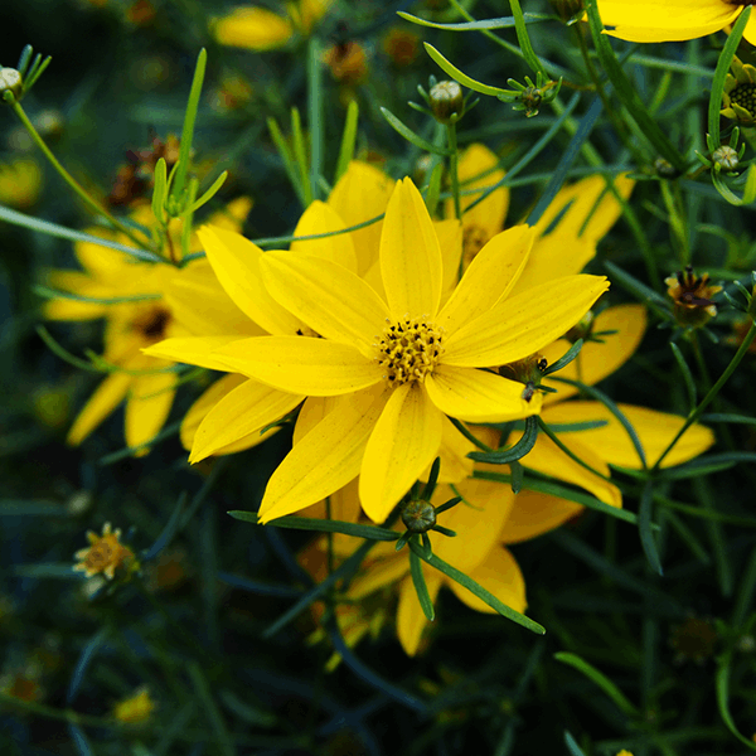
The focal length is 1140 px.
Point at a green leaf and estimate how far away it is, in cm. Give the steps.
Pixel: (320, 526)
Edge pixels: (227, 513), (400, 534)
Apparent size = sqrt((400 - 227)^2 + (534 - 513)^2) = 174 px
Physical size ≈ 2.0 cm
Depth = focal length * physical size / apparent size = 1140 * 2.0 / 174 = 13.1 cm
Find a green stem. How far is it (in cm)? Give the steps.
Pixel: (71, 178)
Edge pixels: (11, 103), (140, 247)
Apparent size = sqrt((140 - 11)^2 + (247 - 103)^2) = 193 px
Physical size ≈ 2.4 cm
Depth = focal length * physical size / apparent size = 1140 * 2.4 / 193 = 14.2 cm
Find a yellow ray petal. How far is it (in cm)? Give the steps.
Pixel: (644, 429)
Edge pixels: (547, 416), (711, 445)
Apparent size = sqrt((711 - 547)^2 + (445 - 416)^2) = 167 px
Physical size ≈ 2.2 cm
Depth = focal length * physical size / apparent size = 1140 * 2.2 / 167 = 15.0 cm
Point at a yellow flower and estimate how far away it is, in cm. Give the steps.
Pixel: (393, 353)
Edge pixels: (261, 504), (601, 277)
Apparent size = sqrt((601 - 261)^2 + (504 - 277)^2) = 409 px
Physical size ≈ 4.5 cm
Depth = focal length * physical size / apparent size = 1140 * 4.5 / 409 = 12.5 cm
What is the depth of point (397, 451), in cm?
12.0
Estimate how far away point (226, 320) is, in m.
0.145
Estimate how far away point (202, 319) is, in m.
0.145
